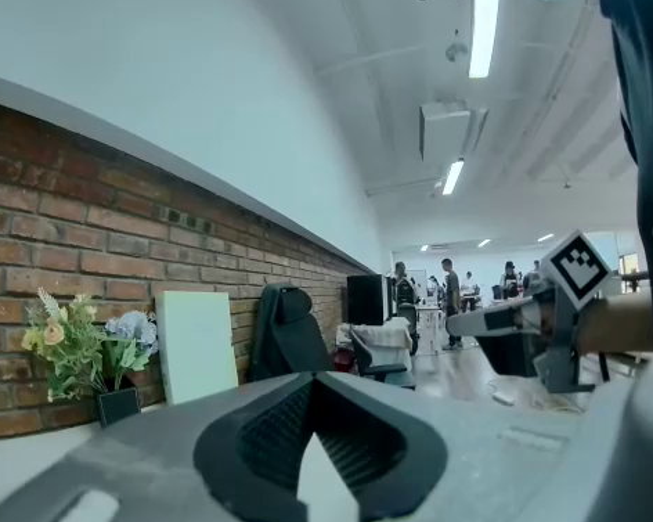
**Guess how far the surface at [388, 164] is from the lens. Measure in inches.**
128.9 in

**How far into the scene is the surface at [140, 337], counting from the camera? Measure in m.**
0.345 m

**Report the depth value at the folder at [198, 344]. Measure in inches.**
19.9 in

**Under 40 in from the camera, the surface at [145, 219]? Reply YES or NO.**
YES

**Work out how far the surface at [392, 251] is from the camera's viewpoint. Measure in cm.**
451.7 cm

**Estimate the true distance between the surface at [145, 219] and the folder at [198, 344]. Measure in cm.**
39.2 cm

